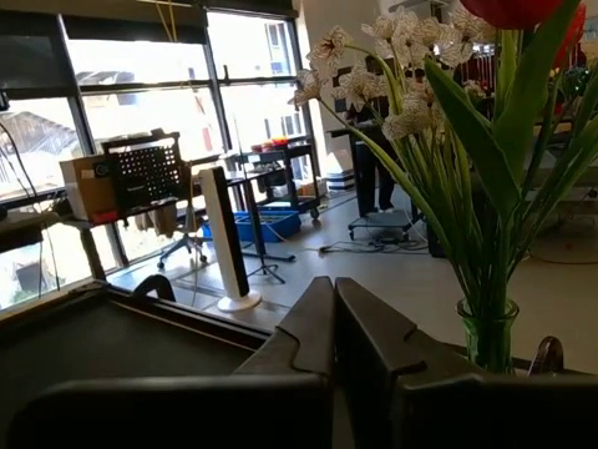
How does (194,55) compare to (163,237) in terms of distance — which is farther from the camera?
(194,55)

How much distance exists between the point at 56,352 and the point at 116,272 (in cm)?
345.1

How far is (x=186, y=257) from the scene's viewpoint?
3966 millimetres

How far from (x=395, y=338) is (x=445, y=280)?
2.737 meters

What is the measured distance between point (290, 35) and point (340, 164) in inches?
72.28

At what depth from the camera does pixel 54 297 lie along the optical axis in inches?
30.02

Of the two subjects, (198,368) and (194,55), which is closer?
(198,368)

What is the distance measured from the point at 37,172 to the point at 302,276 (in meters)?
2.406

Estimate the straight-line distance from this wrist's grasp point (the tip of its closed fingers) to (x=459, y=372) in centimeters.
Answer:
5.2

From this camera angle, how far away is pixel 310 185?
15.789ft

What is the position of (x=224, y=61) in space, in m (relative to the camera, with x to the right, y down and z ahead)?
(-0.865, -1.900, 4.716)

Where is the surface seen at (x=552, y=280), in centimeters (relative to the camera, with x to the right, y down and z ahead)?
(150.4, 33.0, 236.5)

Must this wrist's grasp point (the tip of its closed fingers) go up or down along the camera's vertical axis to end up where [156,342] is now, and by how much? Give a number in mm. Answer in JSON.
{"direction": "down", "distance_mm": 145}

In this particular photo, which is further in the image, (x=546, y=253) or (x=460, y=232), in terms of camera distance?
(x=546, y=253)

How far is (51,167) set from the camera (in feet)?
11.429

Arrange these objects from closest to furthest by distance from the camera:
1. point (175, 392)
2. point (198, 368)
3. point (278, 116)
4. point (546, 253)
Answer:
point (175, 392) → point (198, 368) → point (546, 253) → point (278, 116)

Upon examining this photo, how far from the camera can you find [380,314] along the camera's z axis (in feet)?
0.263

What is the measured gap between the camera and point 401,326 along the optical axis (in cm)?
7.5

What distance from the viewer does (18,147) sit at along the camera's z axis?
130.60 inches

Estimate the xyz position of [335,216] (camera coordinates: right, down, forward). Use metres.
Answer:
(0.417, -0.090, 4.569)

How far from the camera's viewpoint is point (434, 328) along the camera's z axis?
81.85 inches

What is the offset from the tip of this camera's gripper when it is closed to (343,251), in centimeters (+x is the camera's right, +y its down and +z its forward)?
(36.9, 21.2, 336.1)

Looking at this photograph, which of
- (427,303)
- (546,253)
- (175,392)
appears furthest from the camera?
(546,253)

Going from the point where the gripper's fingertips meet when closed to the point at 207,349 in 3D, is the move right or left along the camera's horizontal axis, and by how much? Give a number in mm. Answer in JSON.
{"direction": "left", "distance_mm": 128}

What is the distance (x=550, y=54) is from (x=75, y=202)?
8.579ft

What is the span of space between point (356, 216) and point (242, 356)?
3.989 meters

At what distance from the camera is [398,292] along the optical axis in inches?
101.22
